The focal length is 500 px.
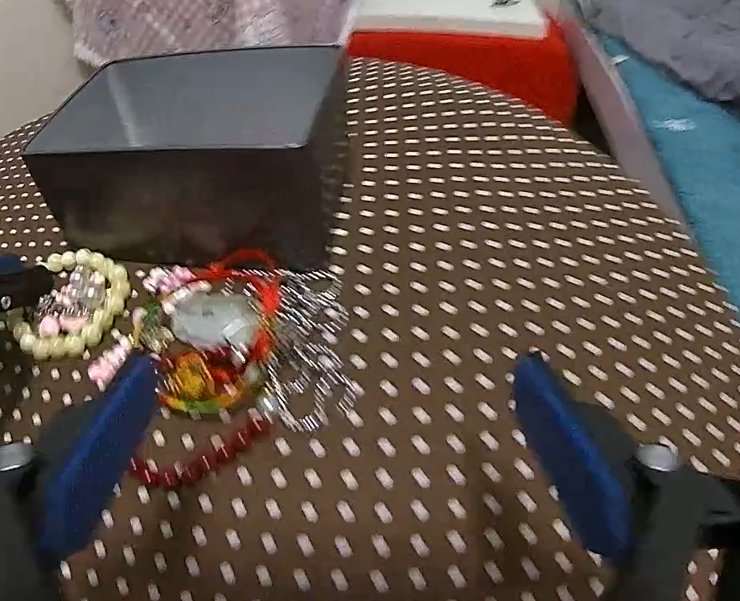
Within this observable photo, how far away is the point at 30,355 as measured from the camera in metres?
0.191

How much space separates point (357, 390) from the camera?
0.599 feet

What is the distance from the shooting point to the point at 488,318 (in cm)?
20.0

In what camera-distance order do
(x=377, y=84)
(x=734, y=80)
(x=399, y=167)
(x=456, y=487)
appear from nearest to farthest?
1. (x=456, y=487)
2. (x=399, y=167)
3. (x=377, y=84)
4. (x=734, y=80)

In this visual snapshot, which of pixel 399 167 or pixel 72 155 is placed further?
pixel 399 167

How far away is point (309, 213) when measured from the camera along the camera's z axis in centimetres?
19.5

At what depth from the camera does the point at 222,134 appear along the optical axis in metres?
0.174

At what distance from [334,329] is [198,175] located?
0.267 ft

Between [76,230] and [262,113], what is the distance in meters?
0.118

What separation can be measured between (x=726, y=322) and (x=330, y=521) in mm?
191

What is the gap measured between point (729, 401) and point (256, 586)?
19.0 centimetres

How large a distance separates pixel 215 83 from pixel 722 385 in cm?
26.5

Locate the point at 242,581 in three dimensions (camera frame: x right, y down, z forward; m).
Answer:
(-0.038, 0.092, 0.138)

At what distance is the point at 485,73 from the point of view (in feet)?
4.159

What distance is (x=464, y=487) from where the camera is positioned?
15.7 cm

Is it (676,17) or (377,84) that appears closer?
(377,84)

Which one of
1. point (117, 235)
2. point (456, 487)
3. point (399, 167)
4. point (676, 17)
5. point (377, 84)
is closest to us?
point (456, 487)

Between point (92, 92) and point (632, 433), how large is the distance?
0.295 metres

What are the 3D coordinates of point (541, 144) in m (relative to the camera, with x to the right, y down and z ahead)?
(0.104, -0.089, 0.273)

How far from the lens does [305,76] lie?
0.671 feet

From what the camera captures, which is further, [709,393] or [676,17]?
[676,17]

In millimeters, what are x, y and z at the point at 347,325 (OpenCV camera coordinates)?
(-9, 10, 200)

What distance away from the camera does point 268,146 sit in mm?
168
